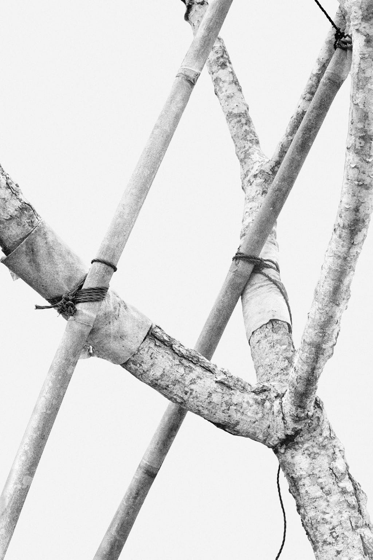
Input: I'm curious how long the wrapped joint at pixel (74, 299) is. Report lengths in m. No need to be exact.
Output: 0.1m.
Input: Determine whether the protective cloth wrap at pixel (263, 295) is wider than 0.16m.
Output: No.
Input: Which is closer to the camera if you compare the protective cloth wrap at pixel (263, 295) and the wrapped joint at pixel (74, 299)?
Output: The wrapped joint.
